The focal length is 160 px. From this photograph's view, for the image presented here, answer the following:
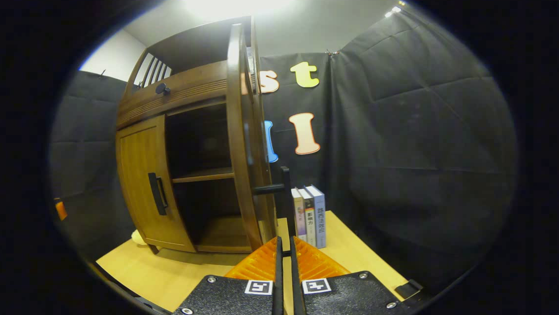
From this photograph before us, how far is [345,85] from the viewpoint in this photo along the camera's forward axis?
800 millimetres

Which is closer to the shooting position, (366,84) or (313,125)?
(366,84)

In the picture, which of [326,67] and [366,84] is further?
[326,67]

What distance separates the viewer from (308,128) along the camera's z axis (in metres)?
0.895

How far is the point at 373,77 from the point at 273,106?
58.9 cm

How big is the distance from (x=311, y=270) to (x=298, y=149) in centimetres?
83.5

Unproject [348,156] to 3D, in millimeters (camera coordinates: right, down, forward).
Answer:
(384, -13, 824)

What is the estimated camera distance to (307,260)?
86 millimetres

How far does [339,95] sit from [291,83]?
316mm

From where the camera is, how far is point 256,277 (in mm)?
61

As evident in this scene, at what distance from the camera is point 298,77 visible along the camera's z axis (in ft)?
2.971

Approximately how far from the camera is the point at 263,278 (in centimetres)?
6.1

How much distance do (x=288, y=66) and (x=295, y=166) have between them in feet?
2.495

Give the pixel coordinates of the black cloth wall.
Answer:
[409,157]

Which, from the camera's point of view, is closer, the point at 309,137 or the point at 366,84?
the point at 366,84

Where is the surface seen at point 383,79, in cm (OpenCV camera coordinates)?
(46.7, -41.5, 51.8)

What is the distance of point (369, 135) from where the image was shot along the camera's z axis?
670mm

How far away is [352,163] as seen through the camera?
78.8cm
